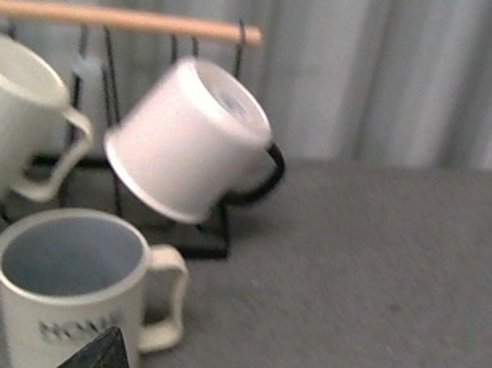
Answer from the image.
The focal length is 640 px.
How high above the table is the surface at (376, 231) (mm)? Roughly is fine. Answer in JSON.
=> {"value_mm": 0}
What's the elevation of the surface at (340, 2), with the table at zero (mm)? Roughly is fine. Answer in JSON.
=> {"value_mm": 174}
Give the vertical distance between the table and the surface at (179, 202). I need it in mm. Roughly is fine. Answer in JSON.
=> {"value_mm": 76}
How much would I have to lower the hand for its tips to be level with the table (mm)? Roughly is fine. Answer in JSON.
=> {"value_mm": 271}
